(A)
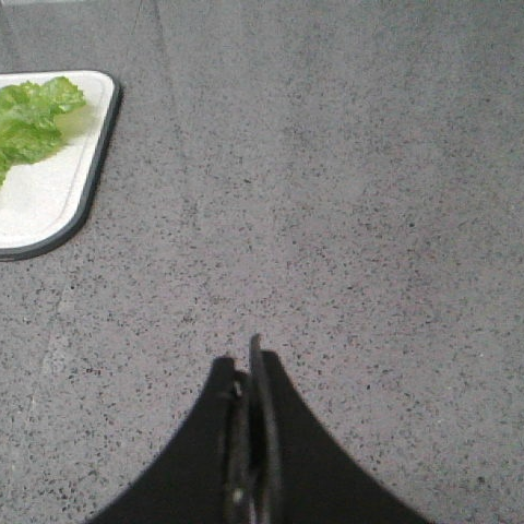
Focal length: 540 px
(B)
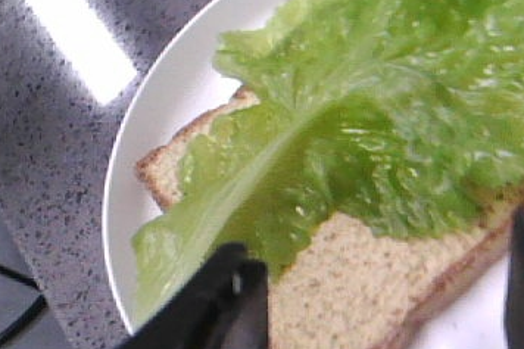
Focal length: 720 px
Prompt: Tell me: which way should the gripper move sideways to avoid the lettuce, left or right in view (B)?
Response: Left

